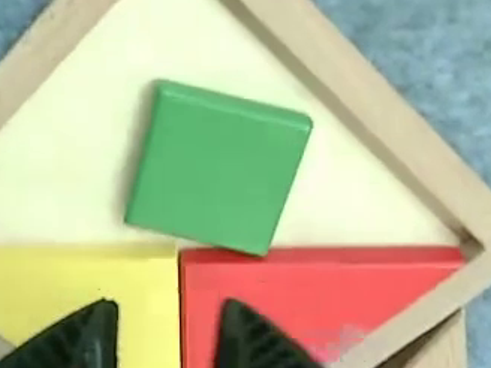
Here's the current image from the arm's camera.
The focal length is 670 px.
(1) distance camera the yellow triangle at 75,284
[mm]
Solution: I'd estimate 165 millimetres.
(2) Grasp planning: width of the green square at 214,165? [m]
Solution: Looks like 0.035 metres.
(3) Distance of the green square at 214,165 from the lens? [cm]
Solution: About 14.9 centimetres.
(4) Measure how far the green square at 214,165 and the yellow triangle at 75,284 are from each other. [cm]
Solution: The distance is about 4.6 centimetres.
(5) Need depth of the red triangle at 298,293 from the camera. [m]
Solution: 0.164 metres, roughly.
